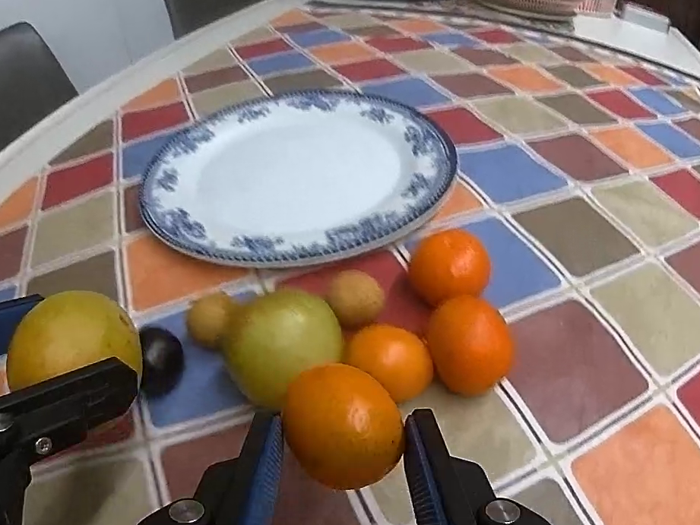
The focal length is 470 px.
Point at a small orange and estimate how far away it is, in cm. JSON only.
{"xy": [342, 425], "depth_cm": 11.5}
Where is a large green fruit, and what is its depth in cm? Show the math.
Location: (287, 332)
Opposite edges: (233, 379), (327, 305)
Size in the image = √((327 - 233)² + (379 - 305)²) = 120 px
Actual size ≈ 4.6 cm
Distance = focal length × actual size / size in the image = 470 × 4.6 / 120 = 18.0 cm
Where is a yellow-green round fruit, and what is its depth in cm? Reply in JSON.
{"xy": [76, 328], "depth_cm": 12.6}
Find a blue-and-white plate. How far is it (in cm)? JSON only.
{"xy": [308, 178], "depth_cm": 31.1}
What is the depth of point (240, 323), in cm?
17.6
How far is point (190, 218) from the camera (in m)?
0.279
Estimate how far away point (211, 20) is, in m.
0.843
